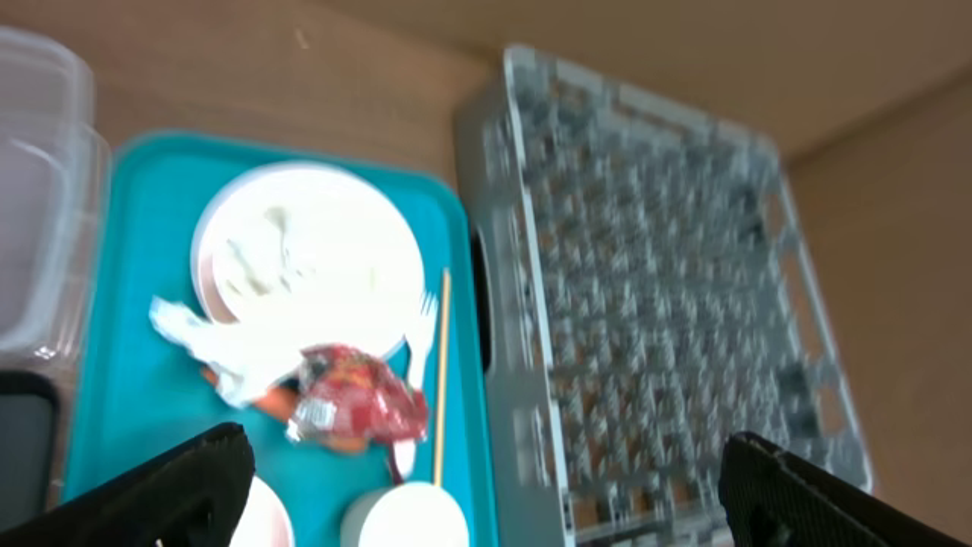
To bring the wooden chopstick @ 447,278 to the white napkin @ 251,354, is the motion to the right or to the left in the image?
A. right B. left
B. left
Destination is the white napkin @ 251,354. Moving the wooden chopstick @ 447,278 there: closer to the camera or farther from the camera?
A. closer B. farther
A. closer
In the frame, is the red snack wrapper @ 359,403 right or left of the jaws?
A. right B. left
B. left
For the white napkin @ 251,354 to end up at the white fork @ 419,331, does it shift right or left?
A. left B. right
B. right
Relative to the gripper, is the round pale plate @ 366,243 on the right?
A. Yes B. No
B. No
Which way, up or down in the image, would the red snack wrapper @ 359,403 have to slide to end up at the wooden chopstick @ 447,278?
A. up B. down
A. up
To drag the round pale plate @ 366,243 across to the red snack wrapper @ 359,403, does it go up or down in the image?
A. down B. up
A. down
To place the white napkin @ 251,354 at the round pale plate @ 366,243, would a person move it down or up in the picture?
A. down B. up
B. up
